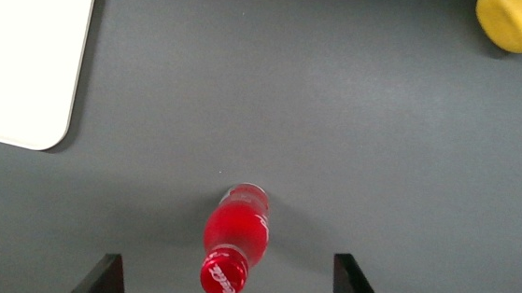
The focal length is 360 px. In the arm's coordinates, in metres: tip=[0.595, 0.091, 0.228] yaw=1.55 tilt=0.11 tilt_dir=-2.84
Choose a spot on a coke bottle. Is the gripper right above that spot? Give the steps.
Coke bottle: pixel (222, 236)
Going straight down, the gripper lands at: (243, 195)
Offset right in the image: about -0.012 m
Offset up in the image: about -0.017 m
Image right, in the arm's axes = (cos(yaw), sin(yaw)) = (cos(1.55), sin(1.55)) = (0.021, 1.000)
Image up, in the arm's axes = (-sin(yaw), cos(yaw)) = (-1.000, 0.021)
Move = offset right * image right + offset up * image up = -0.012 * (0.021, 1.000) + (-0.017) * (-1.000, 0.021) = (0.017, -0.012) m
New position = tip + move = (0.595, 0.091) + (0.017, -0.012) = (0.612, 0.079) m
Length of the move = sqrt(0.017^2 + (-0.012)^2) = 0.021 m
Lined up (within 0.02 m)? 0.021 >= 0.02, so no
